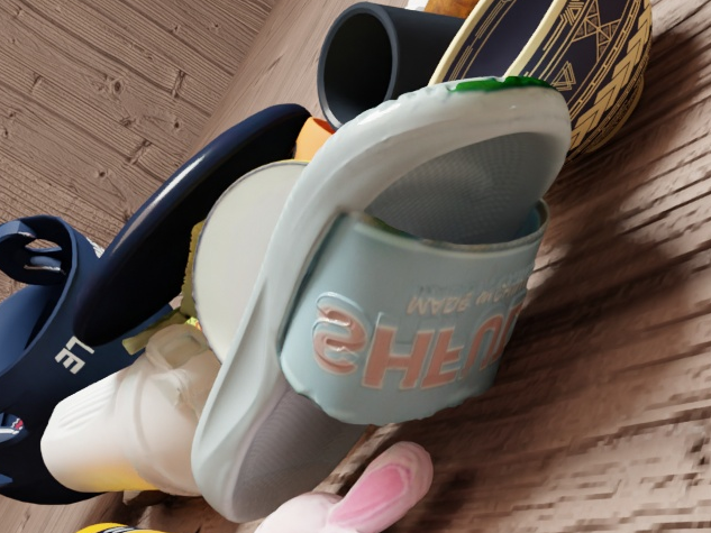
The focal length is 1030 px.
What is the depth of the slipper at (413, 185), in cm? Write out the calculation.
Edge pixels: (528, 77), (202, 496)
True size across the line of sight ≈ 20.0 cm
Size in the image = √((528 − 202)² + (496 − 77)²) = 531 px
Distance from the camera = focal length × true size / size in the image = 1030 × 20.0 / 531 = 38.8 cm
